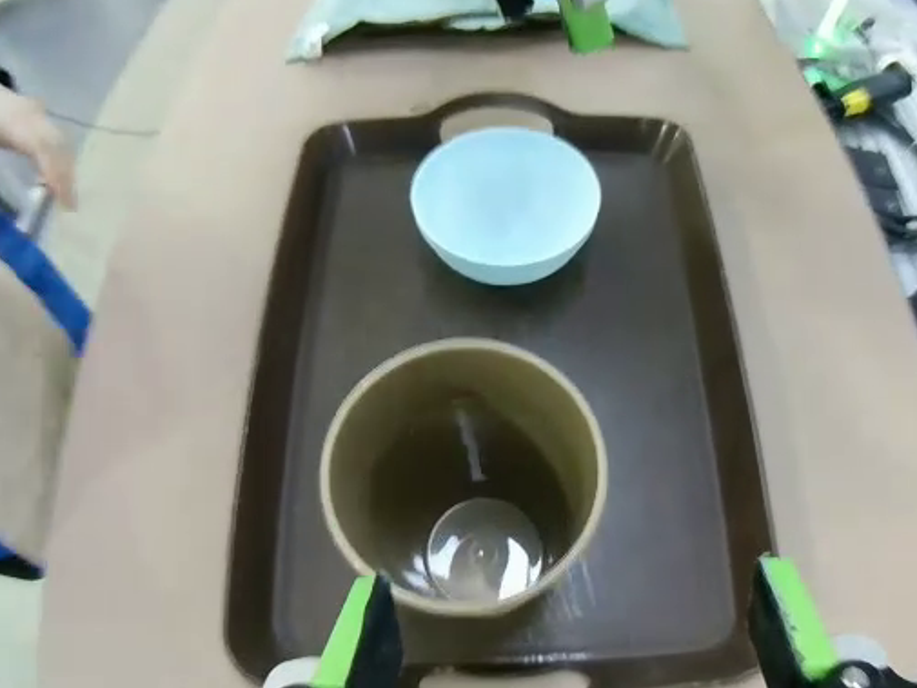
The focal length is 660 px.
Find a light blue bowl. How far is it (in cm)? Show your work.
Location: (505, 198)
Edges: (413, 206), (598, 206)
Span in the image = 598 - 413 = 185 px
Actual span: about 11.0 cm
Distance from the camera = focal length * actual span / span in the image = 660 * 11.0 / 185 = 39.2 cm
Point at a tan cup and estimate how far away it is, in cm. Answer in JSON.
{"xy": [463, 461], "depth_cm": 30.2}
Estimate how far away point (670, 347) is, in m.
0.404
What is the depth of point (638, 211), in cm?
45.4
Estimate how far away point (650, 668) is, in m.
0.305
